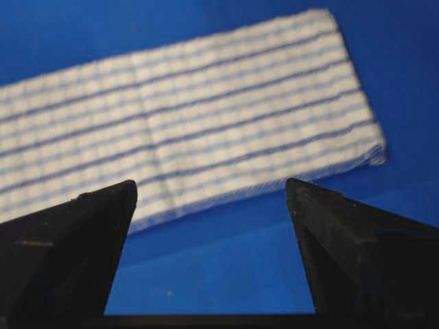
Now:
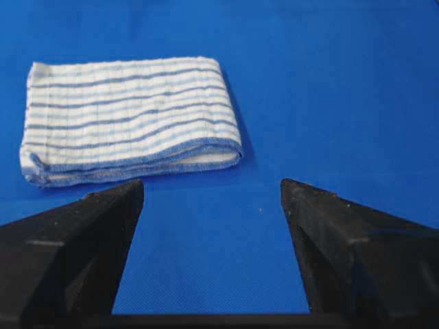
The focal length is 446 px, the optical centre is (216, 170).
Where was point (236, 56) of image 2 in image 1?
[127, 47]
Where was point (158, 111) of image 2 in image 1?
[30, 177]
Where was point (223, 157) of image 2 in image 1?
hidden
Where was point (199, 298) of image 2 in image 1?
out of view
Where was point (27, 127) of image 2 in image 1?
out of view
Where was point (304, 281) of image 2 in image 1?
on the gripper
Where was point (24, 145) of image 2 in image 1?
out of view
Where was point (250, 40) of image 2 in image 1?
[142, 13]
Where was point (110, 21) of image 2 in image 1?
out of view
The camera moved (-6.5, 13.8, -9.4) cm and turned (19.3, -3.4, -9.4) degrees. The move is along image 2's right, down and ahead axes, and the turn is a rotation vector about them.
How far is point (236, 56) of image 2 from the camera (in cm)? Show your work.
In image 1: (127, 47)
Lens distortion: small
With the camera's turn undone = (127, 47) rotated by (-19.3, 3.4, 9.4) degrees = (165, 190)
Shift in y = 190 − 56 = 134 px
Pixels from centre = 190 − 170 = 20 px
Depth = (focal length × move down − pixels from centre × move ahead) / shift = (446 × 13.8 − 20 × (-9.4)) / 134 = (6154.8 − (-188)) / 134 = 6342.8 / 134 = 47.3 cm
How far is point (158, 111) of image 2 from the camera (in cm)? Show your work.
In image 1: (30, 177)
Lens distortion: small
With the camera's turn undone = (30, 177) rotated by (-19.3, 3.4, 9.4) degrees = (40, 301)
Shift in y = 301 − 111 = 190 px
Pixels from centre = 301 − 170 = 131 px
Depth = (focal length × move down − pixels from centre × move ahead) / shift = (446 × 13.8 − 131 × (-9.4)) / 190 = (6154.8 − (-1231.4)) / 190 = 7386.2 / 190 = 38.9 cm
